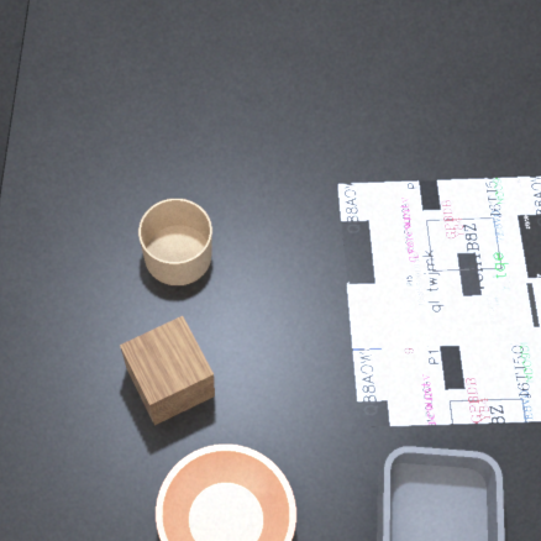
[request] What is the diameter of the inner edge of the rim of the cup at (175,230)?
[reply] 5.4 centimetres.
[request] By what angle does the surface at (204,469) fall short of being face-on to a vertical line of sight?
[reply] 51 deg.
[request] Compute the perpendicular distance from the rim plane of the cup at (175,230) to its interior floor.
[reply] 4.2 centimetres.
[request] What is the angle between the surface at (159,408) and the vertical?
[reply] 0 deg.
